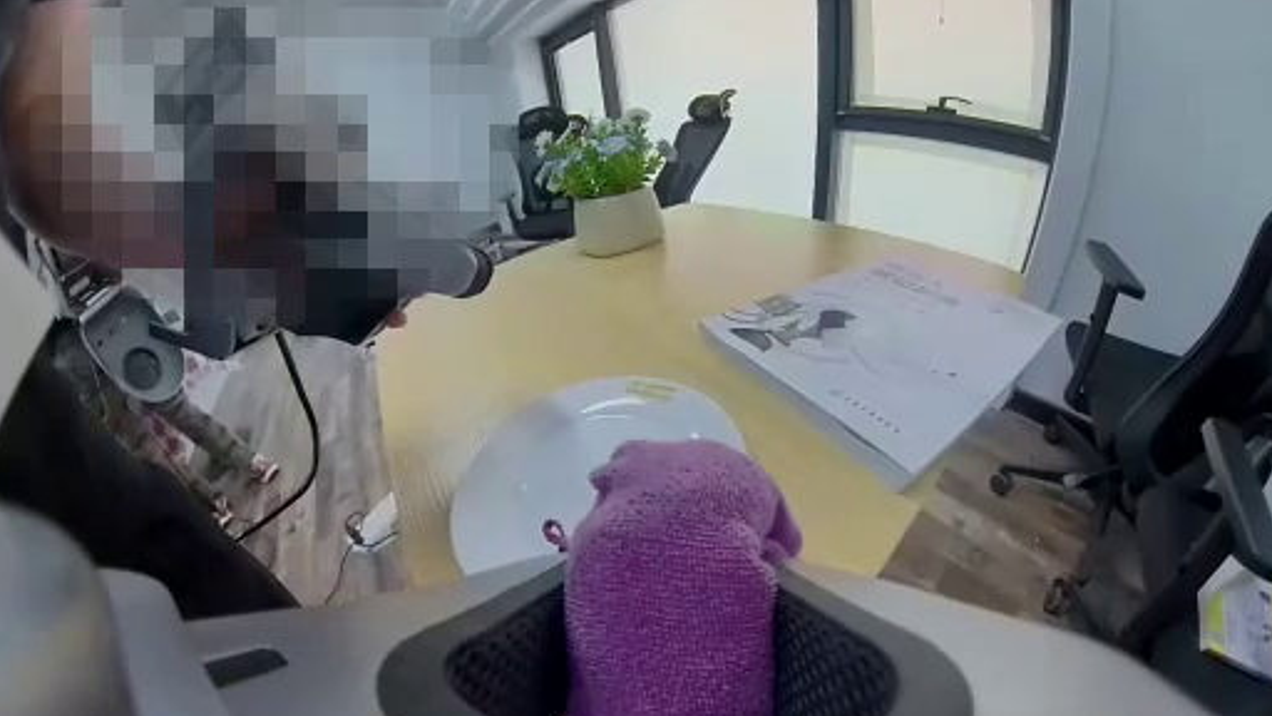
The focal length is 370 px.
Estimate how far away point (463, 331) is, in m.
0.370
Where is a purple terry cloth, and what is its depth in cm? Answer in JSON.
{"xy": [676, 550], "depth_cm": 7.3}
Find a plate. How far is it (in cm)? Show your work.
Pixel: (540, 456)
Opposite edges: (449, 526), (696, 393)
Apparent span = √((696 - 449)² + (526 - 393)²) = 281 px
Actual span ≈ 15.7 cm
Depth = focal length · actual span / apparent span = 370 · 15.7 / 281 = 20.7 cm
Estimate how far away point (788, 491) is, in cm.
17.5
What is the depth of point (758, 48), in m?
1.437
